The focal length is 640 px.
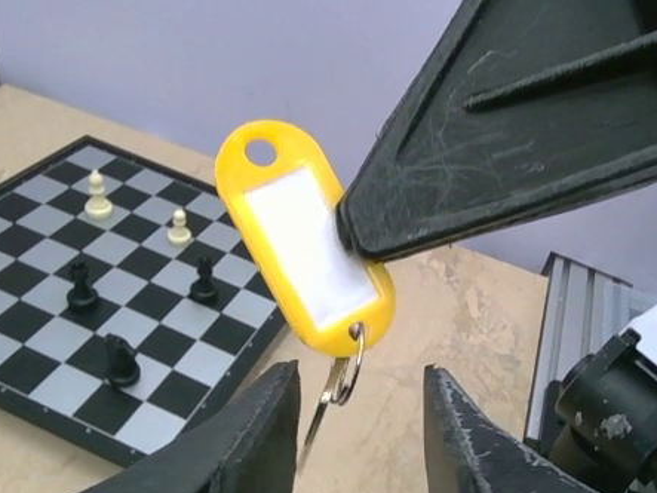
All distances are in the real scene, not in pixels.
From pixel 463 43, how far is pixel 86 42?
772 millimetres

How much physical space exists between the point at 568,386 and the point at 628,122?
332mm

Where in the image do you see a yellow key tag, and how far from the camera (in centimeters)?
(306, 259), 11.9 centimeters

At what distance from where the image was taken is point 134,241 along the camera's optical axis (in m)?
0.614

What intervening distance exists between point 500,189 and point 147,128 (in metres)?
0.775

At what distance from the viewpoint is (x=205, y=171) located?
0.760 m

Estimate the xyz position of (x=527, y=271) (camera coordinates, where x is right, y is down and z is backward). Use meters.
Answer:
(0.227, 0.028, -0.709)

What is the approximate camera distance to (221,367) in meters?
0.514

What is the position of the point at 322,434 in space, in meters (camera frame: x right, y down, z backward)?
(-0.004, 0.149, -0.501)

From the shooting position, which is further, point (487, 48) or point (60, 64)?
point (60, 64)

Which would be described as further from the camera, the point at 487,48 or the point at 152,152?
the point at 152,152

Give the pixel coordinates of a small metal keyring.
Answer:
[347, 367]

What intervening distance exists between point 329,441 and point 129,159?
15.39 inches

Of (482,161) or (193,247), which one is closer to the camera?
(482,161)

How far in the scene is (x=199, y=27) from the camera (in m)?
0.733

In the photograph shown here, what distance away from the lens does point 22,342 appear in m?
0.507

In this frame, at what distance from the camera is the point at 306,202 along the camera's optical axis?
0.400 ft

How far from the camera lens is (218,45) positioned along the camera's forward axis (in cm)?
73.7

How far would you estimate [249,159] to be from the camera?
125 millimetres
